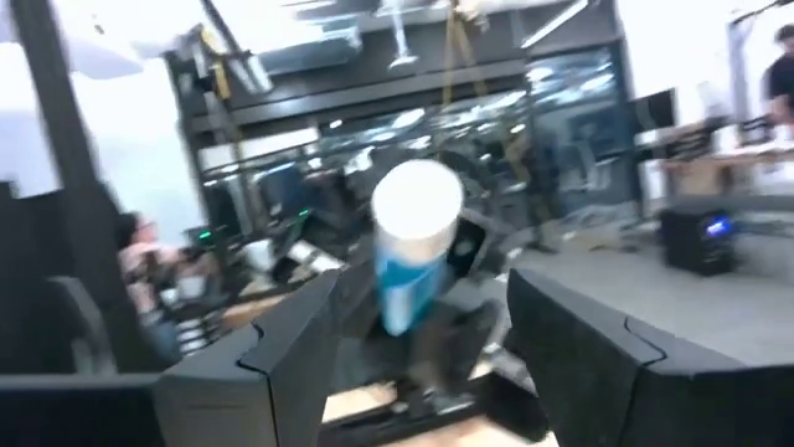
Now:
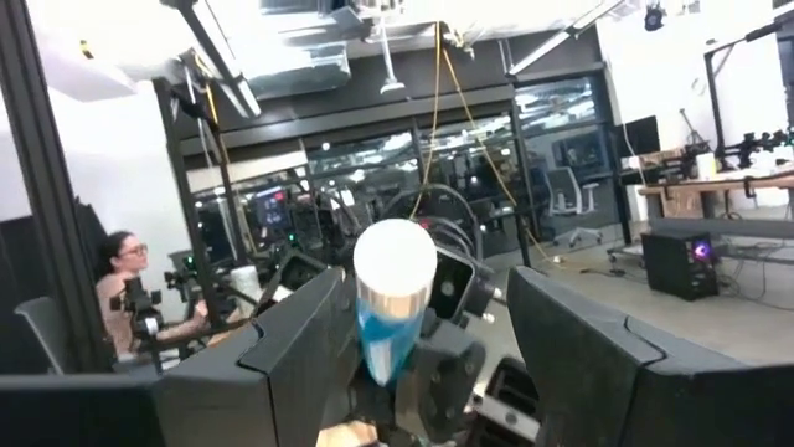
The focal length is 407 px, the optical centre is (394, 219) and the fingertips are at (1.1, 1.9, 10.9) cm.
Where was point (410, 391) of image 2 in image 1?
[426, 342]
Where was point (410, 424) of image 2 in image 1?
[426, 373]
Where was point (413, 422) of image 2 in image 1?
[430, 371]
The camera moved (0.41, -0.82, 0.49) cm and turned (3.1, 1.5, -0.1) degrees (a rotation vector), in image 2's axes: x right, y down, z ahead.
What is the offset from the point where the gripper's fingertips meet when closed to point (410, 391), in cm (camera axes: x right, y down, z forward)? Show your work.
Match in image 1: (426, 342)
Lens distortion: small
Corrected for the turn = (426, 342) rotated by (-3.1, -1.5, 0.1) degrees = (416, 366)
Disparity in y = 366 - 391 = -25 px
Pixels from centre = 366 - 219 = 147 px
Depth = (focal length · move down - pixels from centre · move ahead) / disparity = (407 · (-0.82) - 147 · 0.49) / (-25) = (-333.74 - 72.03) / (-25) = -405.77 / (-25) = 16.2 cm
Right of the camera = (x - centre x) · depth / focal length = (410 - 394) · 16.2 / 407 = 0.6 cm
Down from the camera = (y - centre y) · depth / focal length = (391 - 219) · 16.2 / 407 = 6.8 cm
Offset = (right, down, depth) - fingertips = (0.6, 6.8, 16.2) - (1.1, 1.9, 10.9) = (-0.5, 4.9, 5.3) cm
Is that point where the fingertips would close? no
